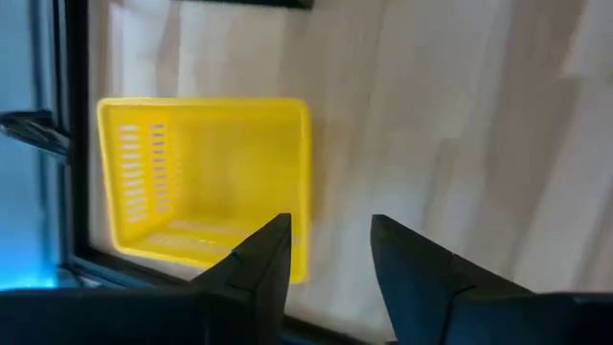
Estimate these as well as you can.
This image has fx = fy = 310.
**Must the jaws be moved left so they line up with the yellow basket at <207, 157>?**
Yes

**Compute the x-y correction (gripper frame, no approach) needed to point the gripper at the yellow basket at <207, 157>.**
The gripper should go 97 millimeters left and 20 millimeters down.

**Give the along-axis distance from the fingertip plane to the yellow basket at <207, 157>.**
Something like 156 millimeters.

